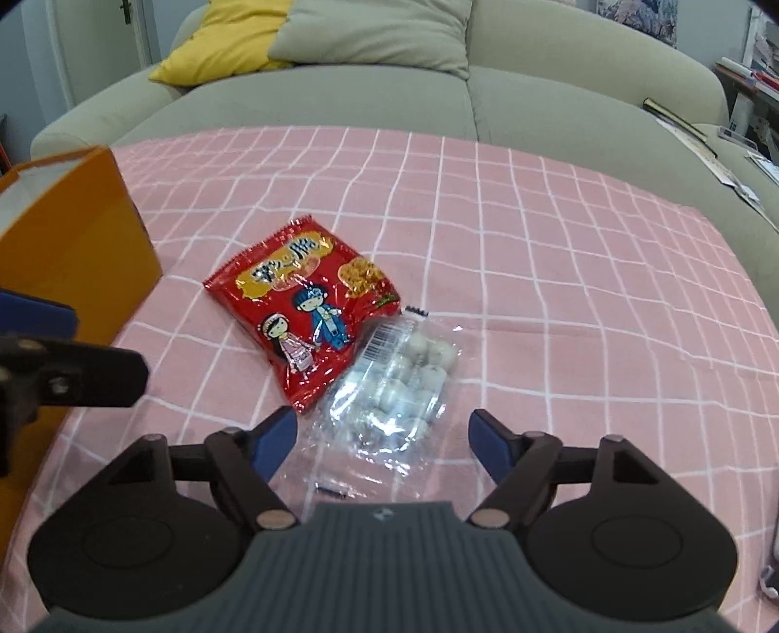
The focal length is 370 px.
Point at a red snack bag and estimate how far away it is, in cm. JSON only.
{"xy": [305, 311], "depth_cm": 18.6}
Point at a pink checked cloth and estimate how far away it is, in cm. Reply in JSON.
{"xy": [559, 272], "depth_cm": 23.9}
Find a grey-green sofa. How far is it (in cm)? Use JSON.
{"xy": [438, 92], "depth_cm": 52.6}
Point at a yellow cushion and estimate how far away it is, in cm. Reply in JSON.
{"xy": [233, 38], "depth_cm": 61.6}
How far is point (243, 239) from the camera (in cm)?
26.1
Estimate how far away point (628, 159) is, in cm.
40.7
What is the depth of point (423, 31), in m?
0.596
